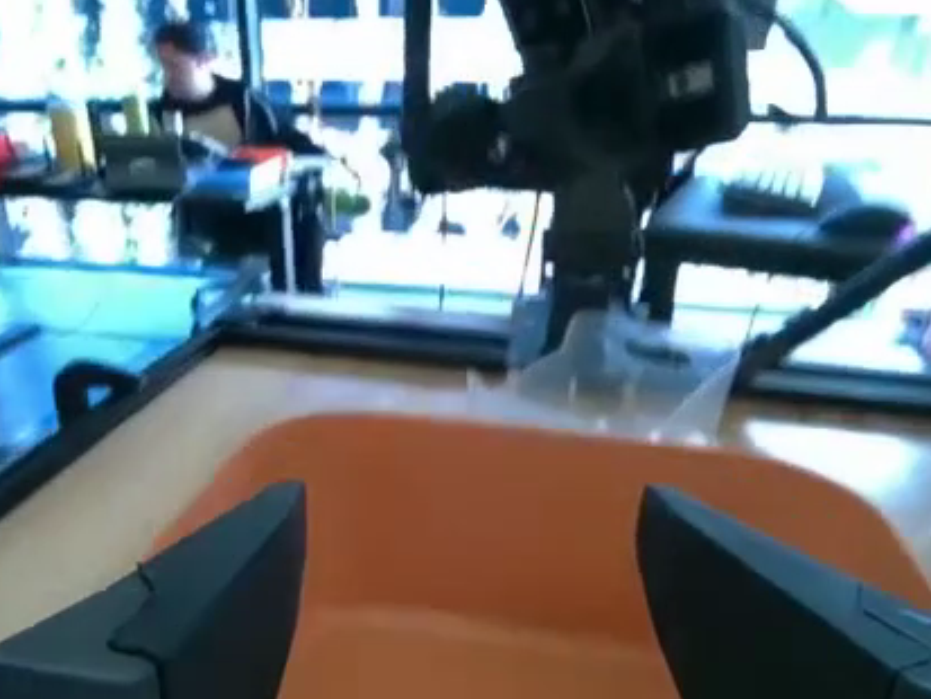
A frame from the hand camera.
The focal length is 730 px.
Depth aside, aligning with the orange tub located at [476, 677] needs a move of 27 mm to the right and 207 mm down.
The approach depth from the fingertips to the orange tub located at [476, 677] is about 200 mm.
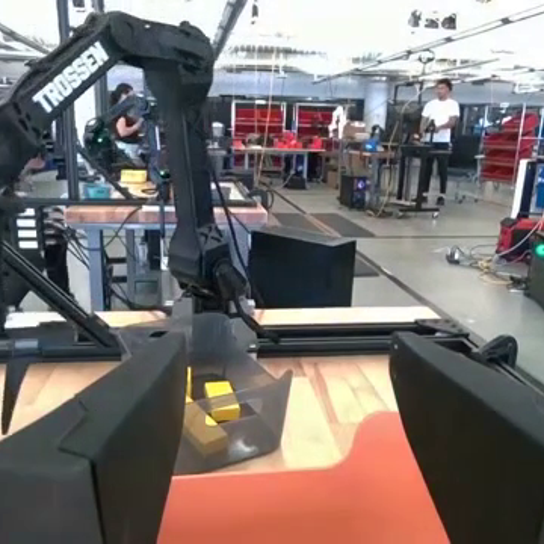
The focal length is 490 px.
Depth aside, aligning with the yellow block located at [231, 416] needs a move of 31 mm to the left and 227 mm down.
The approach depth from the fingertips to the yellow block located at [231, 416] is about 271 mm.
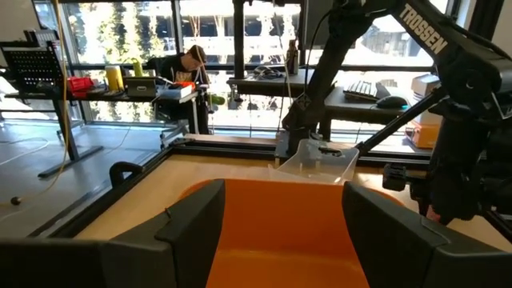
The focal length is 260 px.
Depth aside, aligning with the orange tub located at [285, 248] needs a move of 29 mm to the right and 220 mm down.
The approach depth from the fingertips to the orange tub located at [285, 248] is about 214 mm.
